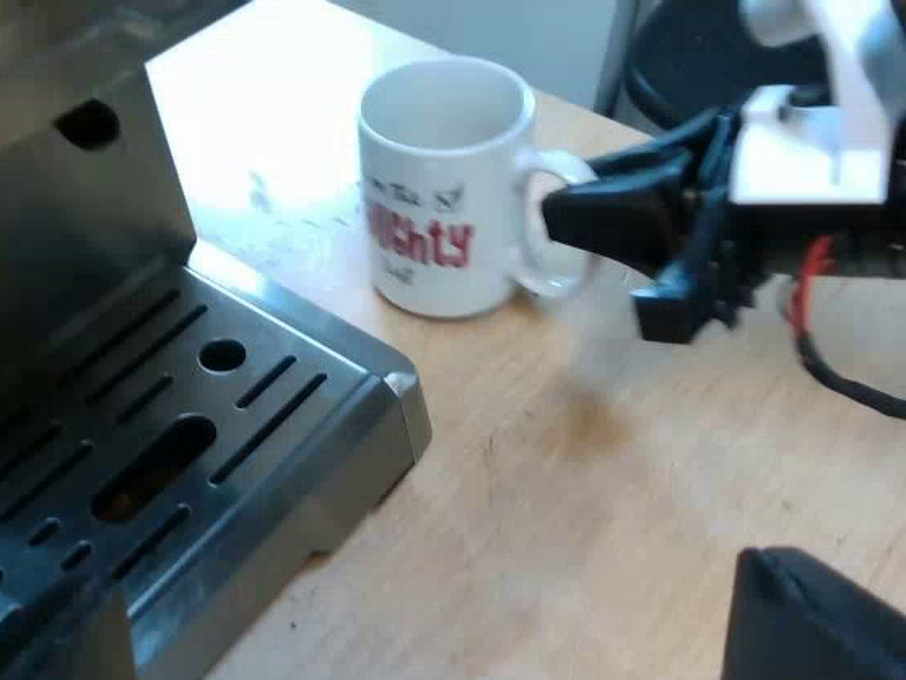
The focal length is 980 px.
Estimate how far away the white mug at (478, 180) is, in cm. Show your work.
Real span: about 11.7 cm
Edges: (470, 59), (487, 309)
Span in pixels = sqrt((487 - 470)^2 + (309 - 59)^2) = 251 px
Depth = focal length * real span / span in pixels = 980 * 11.7 / 251 = 45.7 cm
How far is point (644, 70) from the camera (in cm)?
99.6
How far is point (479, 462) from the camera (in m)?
0.439
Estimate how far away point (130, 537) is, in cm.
33.9
